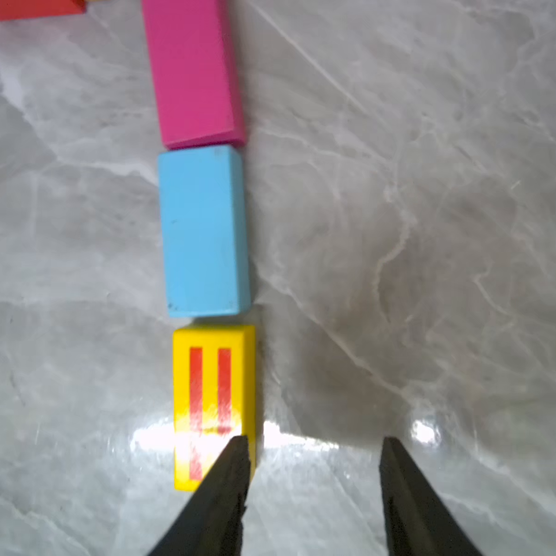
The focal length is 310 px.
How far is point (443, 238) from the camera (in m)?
0.122
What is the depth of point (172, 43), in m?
0.113
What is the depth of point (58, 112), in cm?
13.3
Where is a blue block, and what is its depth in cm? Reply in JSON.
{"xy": [205, 230], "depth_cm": 11.6}
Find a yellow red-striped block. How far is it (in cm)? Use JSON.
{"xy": [211, 400], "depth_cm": 11.8}
